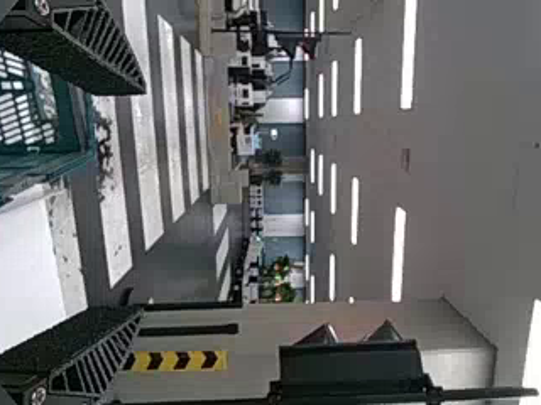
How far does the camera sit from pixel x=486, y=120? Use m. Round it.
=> About 2.6 metres
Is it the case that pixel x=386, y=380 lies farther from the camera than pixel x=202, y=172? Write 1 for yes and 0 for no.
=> 0
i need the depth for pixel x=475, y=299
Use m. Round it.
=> About 2.7 metres
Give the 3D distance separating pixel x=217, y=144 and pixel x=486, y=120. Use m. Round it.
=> About 5.2 metres
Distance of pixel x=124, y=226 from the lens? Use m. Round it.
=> About 2.9 metres
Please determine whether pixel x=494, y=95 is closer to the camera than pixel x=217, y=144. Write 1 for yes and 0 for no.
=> 1
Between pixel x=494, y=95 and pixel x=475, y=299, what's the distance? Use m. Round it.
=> About 1.5 metres
